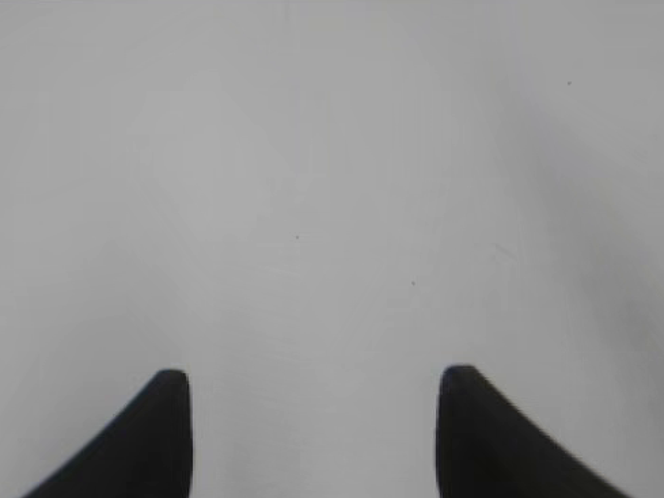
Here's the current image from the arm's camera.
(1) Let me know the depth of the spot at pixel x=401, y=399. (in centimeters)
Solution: I'd say 39.3cm.
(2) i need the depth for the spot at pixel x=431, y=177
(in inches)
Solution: Somewhere near 19.3in.
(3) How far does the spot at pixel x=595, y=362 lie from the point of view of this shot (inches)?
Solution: The spot at pixel x=595, y=362 sits about 15.8in away.
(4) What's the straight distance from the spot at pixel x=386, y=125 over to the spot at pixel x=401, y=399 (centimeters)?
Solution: 22.8cm or so.
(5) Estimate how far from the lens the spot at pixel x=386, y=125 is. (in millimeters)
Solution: I'd say 525mm.
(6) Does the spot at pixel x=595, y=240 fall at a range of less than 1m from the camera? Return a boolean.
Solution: True
